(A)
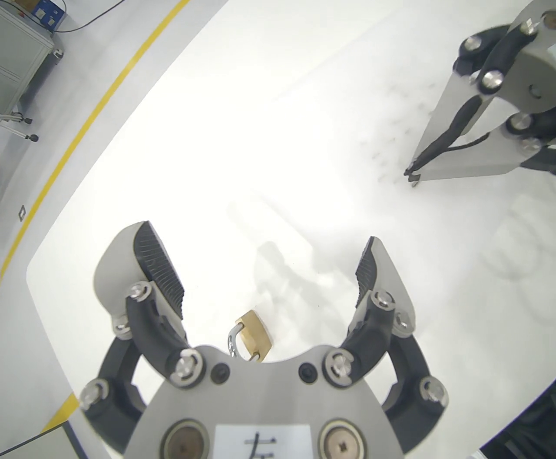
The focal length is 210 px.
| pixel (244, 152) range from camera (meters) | 0.252 |
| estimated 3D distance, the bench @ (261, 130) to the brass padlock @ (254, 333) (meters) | 0.226 |
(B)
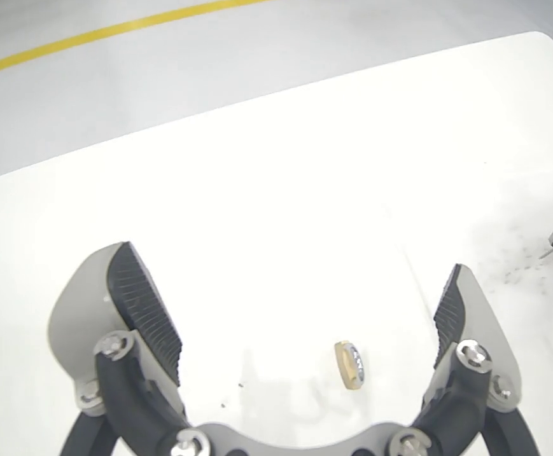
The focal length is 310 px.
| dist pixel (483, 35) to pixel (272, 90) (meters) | 1.336 |
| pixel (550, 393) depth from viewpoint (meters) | 0.271 |
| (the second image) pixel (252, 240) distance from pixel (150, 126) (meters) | 1.267 |
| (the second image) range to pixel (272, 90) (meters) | 1.502 |
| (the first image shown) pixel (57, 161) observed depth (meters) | 1.596 |
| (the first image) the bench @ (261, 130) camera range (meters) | 0.248 |
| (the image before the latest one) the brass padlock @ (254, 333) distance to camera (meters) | 0.205 |
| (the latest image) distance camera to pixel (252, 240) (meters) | 0.353 |
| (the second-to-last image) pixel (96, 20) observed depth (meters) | 1.707 |
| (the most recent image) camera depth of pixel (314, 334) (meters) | 0.305 |
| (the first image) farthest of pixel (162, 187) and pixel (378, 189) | pixel (162, 187) |
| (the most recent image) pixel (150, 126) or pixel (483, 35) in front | pixel (150, 126) |
